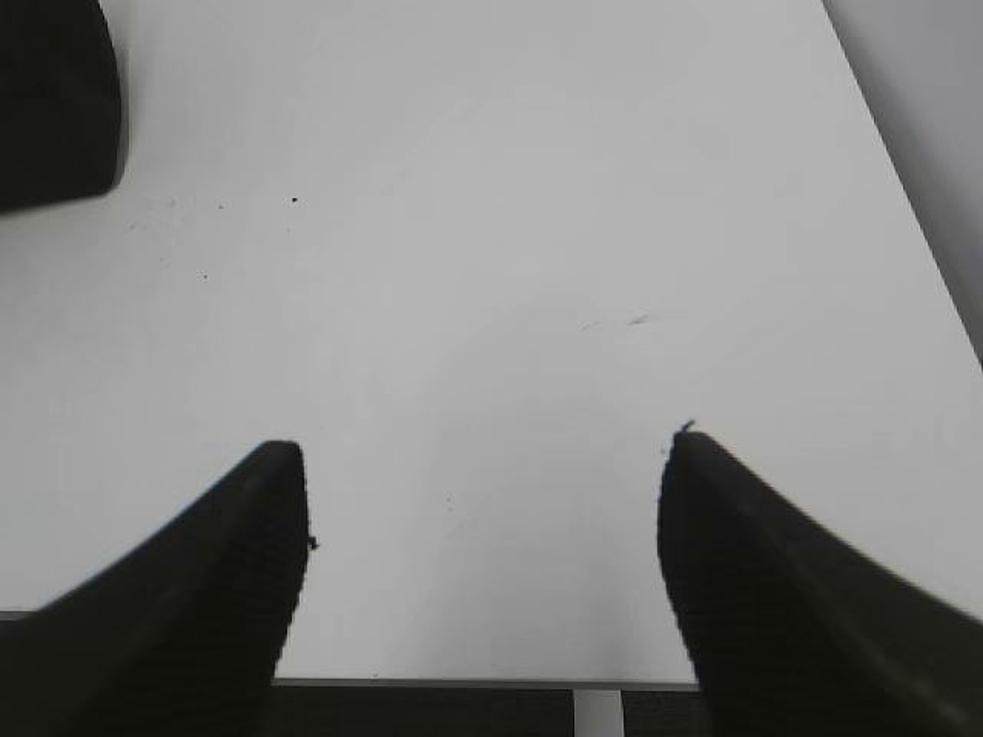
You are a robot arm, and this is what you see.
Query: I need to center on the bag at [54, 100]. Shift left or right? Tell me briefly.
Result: Pretty sure it's left.
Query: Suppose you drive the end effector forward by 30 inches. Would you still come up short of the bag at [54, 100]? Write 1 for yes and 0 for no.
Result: 0
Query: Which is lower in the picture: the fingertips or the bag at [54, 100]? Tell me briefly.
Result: In the picture, the fingertips appear lower than the bag at [54, 100].
